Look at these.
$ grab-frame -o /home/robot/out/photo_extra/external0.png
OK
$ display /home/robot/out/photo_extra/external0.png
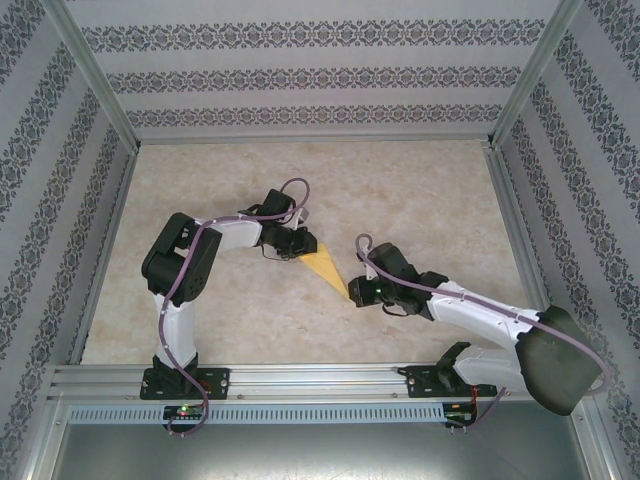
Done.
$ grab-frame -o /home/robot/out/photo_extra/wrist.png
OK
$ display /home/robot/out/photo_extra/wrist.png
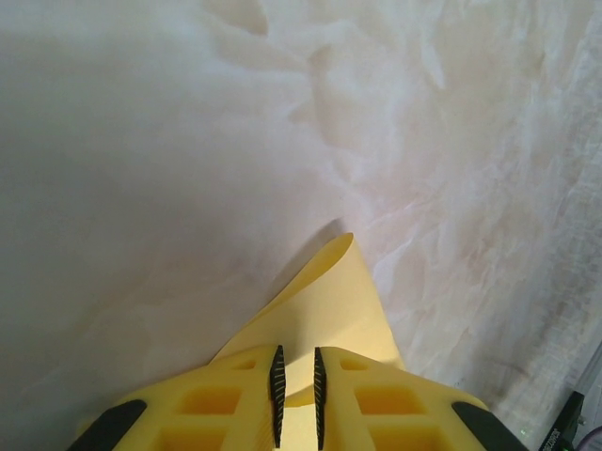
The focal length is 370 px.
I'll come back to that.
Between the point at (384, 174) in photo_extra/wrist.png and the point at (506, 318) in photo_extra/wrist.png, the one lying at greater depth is the point at (506, 318) in photo_extra/wrist.png.
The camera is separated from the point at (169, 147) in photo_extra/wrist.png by 0.066 m.
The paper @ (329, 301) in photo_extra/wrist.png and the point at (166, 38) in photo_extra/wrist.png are 0.070 m apart.
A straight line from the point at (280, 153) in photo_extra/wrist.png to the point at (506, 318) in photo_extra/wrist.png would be 0.191 m long.
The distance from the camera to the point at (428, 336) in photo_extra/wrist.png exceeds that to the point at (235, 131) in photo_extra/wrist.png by 0.076 m.
